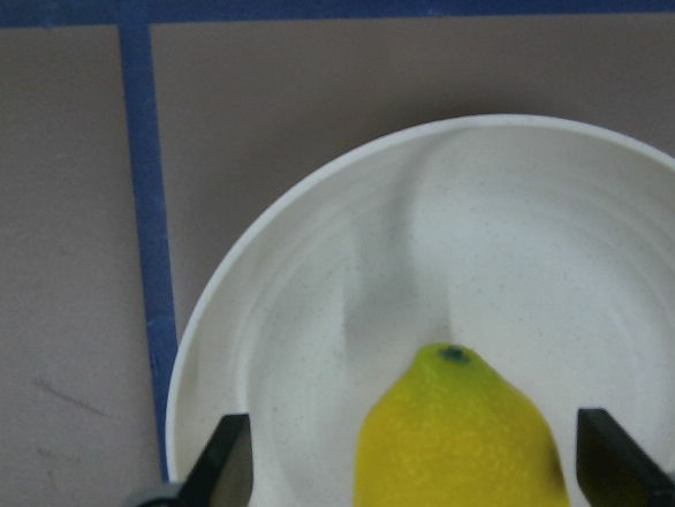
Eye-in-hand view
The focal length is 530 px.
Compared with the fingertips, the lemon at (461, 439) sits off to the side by 1 centimetre right.
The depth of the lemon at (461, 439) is 13 centimetres.
